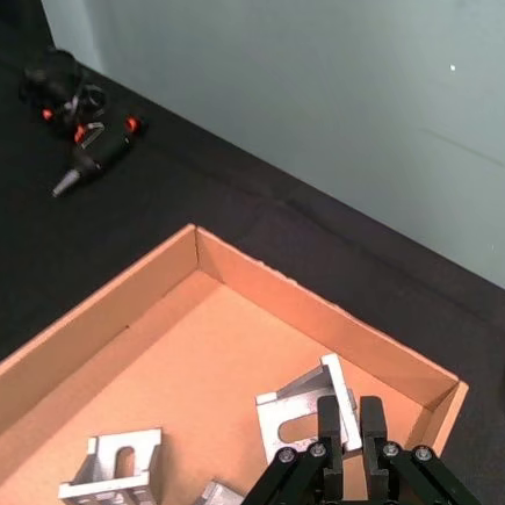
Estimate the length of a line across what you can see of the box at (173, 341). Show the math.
Actual size: about 13.2 cm
Endpoints: (149, 255), (211, 477)
Size in the image = sqrt((211 - 149)^2 + (477 - 255)^2) = 230 px
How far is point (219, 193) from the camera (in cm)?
39.1
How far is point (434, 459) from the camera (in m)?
0.133
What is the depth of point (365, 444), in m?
0.143
